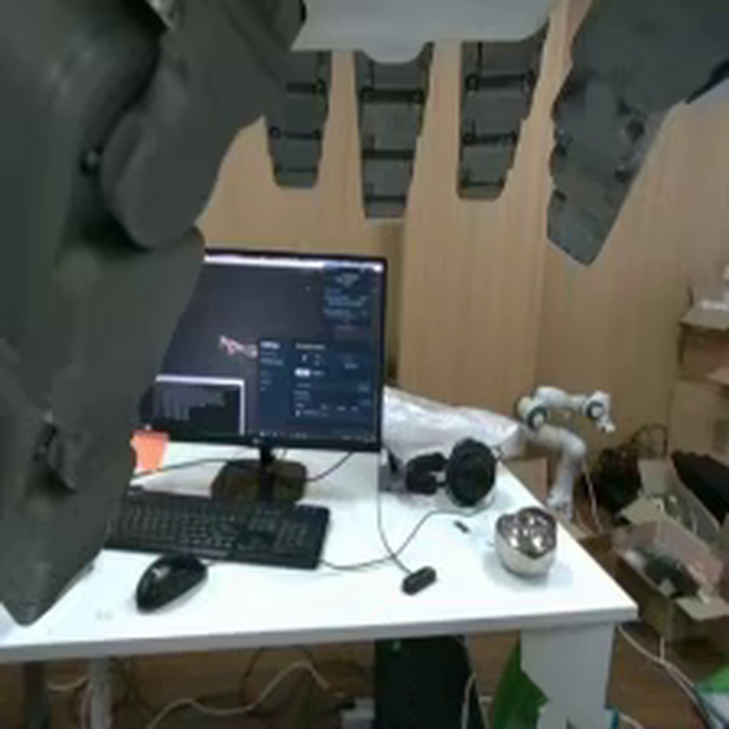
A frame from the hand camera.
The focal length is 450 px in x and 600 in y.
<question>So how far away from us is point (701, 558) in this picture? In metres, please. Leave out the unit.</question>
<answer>1.94</answer>
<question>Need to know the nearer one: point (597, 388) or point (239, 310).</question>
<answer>point (239, 310)</answer>
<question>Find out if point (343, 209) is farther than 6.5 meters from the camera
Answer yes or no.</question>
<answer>No.</answer>
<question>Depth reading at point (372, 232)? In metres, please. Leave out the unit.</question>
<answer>2.65</answer>
